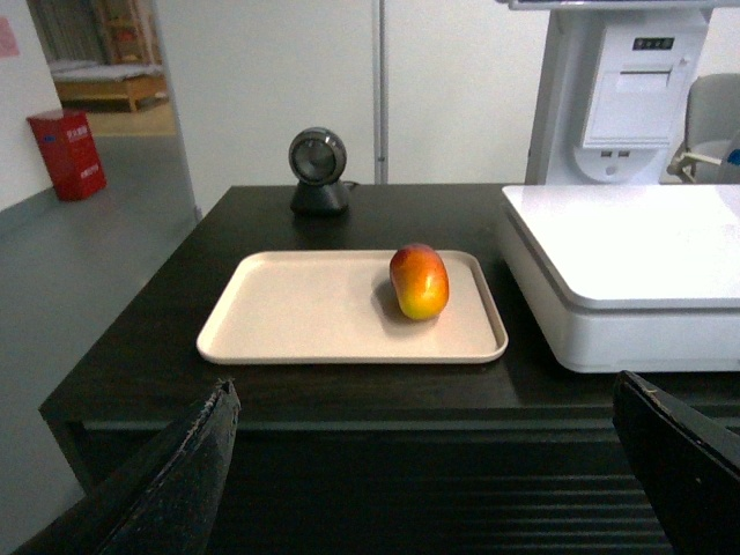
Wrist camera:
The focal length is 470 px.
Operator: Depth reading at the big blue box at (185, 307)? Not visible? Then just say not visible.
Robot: not visible
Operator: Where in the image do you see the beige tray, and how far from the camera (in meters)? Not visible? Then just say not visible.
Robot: (300, 319), 0.497 meters
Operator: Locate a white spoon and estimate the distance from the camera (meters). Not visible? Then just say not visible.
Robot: not visible
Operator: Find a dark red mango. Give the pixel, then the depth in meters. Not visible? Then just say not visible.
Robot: (420, 281), 0.467 meters
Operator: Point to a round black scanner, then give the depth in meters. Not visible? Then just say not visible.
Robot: (319, 168), 0.732 meters
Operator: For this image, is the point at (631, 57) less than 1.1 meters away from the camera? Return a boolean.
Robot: True
